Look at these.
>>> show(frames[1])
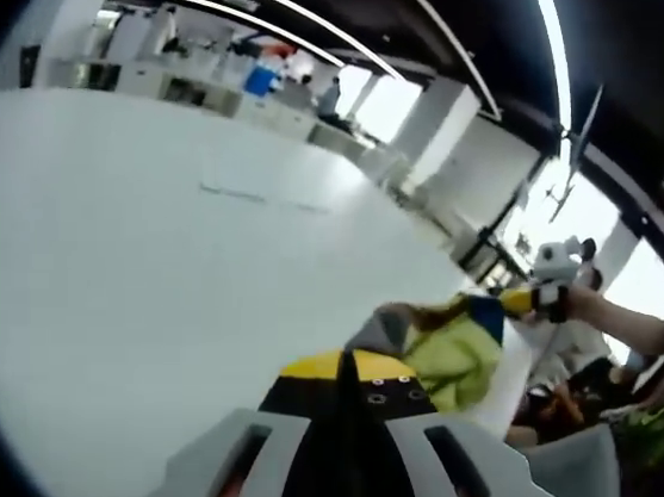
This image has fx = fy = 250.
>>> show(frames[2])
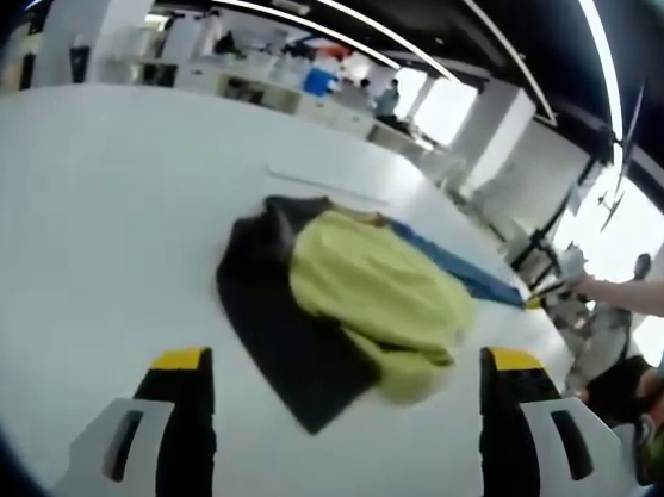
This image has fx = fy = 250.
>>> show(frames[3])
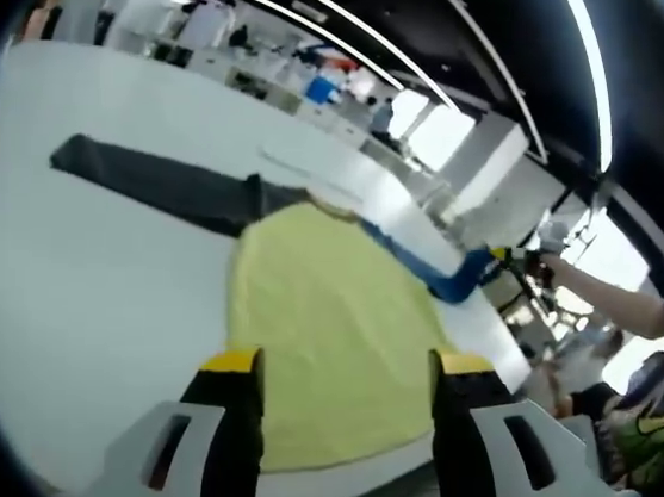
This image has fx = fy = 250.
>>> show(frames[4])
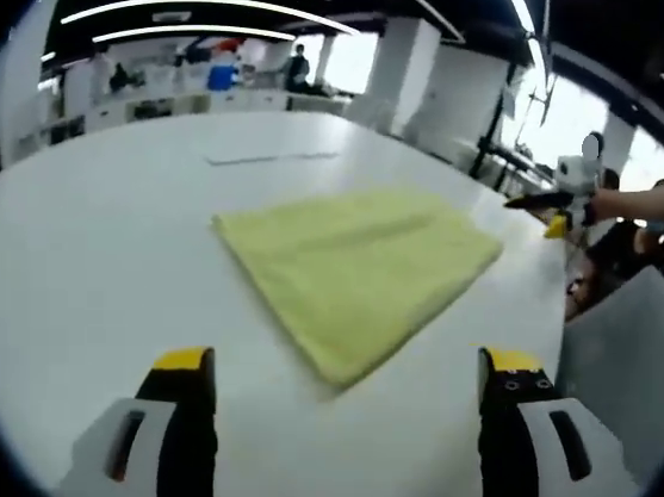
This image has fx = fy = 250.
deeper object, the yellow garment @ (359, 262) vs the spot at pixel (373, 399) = The yellow garment @ (359, 262).
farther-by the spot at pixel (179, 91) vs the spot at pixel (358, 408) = 145.9 cm.
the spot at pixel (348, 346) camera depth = 18.0 cm.
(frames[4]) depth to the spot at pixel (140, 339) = 13.8 cm.
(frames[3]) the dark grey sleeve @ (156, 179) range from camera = 25.8 cm.
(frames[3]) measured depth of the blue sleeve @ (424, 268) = 54.7 cm.
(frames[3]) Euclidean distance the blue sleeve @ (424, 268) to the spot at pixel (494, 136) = 433.9 cm.
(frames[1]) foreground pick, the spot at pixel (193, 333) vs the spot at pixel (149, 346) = The spot at pixel (149, 346).
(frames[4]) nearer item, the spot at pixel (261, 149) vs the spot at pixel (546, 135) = The spot at pixel (261, 149).
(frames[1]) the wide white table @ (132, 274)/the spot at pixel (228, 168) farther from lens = The spot at pixel (228, 168).
